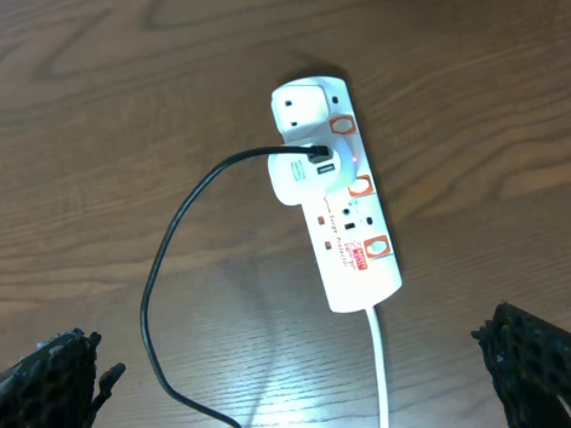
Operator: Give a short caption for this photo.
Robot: White power strip on a wooden surface
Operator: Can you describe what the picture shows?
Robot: A white power strip with a round white adapter and a black cable plugged in lies on a brown wood-grain surface, with dark textured gripper fingers at the lower left and right edges.
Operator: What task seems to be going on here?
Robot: A cable and charger seem to be getting plugged into or unplugged from a power strip.
Operator: Please estimate how far the socket at 333,210 lies ahead of the gripper tips along its pointing axis. (in m)
Robot: The socket at 333,210: 0.237 metres.
